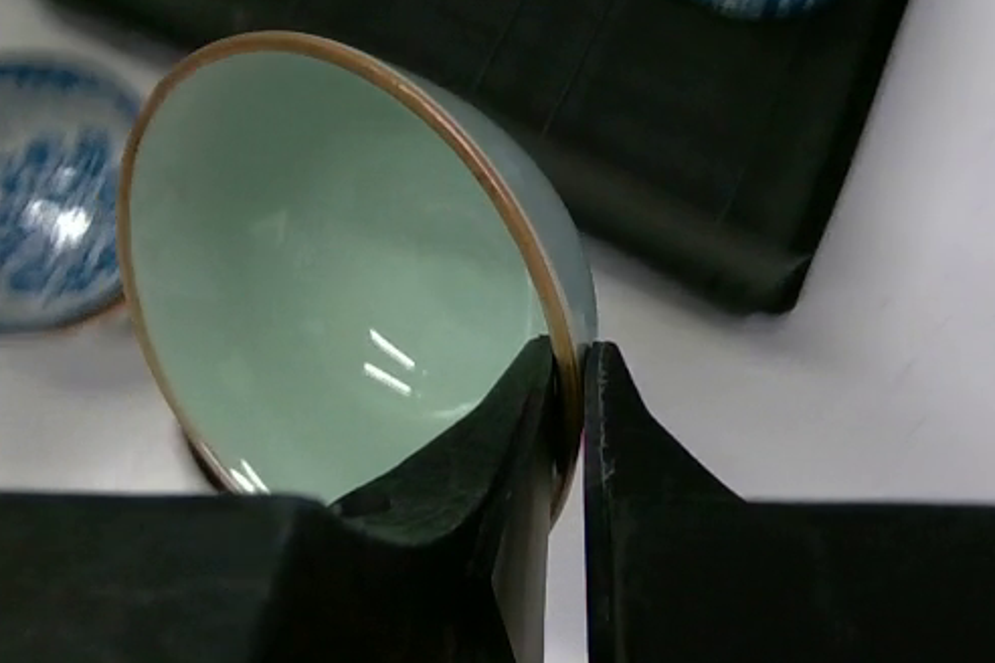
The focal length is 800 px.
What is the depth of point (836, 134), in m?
0.40
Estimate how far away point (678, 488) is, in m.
0.08
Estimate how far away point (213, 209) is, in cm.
18.0
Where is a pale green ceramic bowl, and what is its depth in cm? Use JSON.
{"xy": [344, 249], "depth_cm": 19.2}
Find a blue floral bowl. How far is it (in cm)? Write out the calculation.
Location: (33, 124)
Edges: (38, 53), (38, 330)
Apparent size = 330 - 53 = 277 px
Real size ≈ 11.5 cm
Depth = focal length * real size / apparent size = 800 * 11.5 / 277 = 33.2 cm
